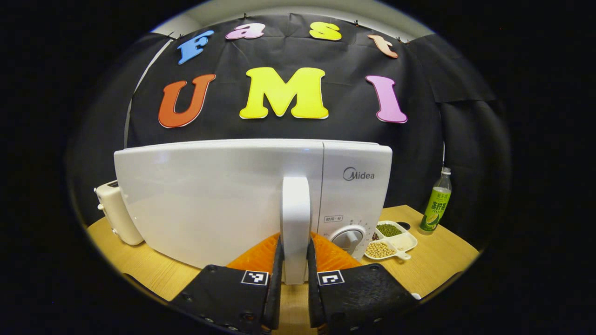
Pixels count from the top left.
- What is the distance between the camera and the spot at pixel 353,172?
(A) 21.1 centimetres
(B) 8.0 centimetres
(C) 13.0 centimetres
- (C) 13.0 centimetres
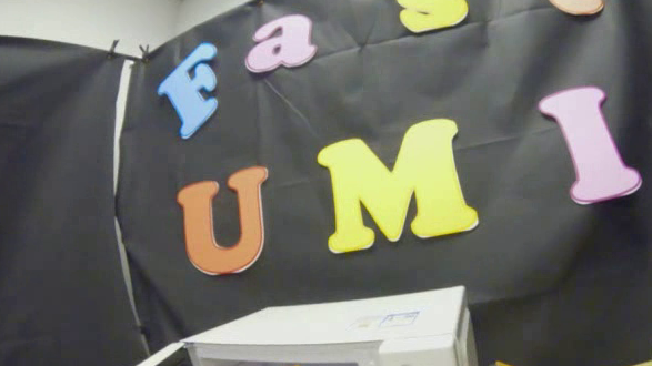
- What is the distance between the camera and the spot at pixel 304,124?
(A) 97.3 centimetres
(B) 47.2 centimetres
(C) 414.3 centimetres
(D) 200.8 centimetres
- (A) 97.3 centimetres
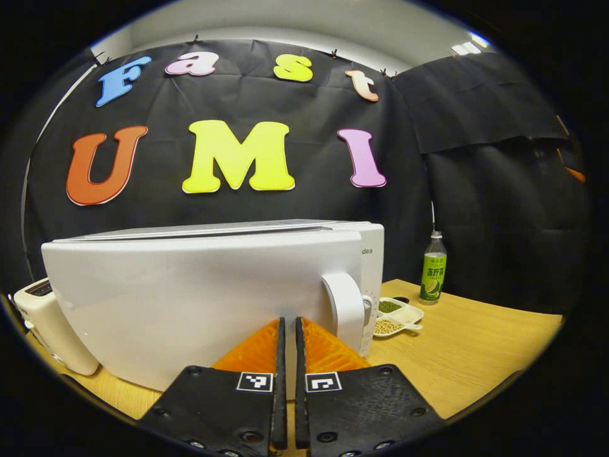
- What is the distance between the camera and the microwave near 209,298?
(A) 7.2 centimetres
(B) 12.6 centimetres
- (B) 12.6 centimetres
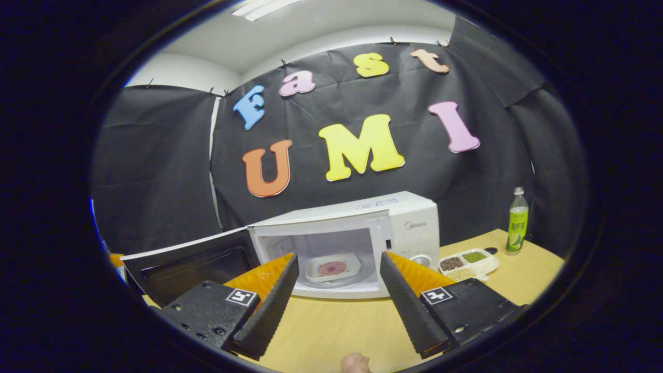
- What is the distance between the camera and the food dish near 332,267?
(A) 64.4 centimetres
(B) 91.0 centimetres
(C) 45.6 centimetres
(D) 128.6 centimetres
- (C) 45.6 centimetres
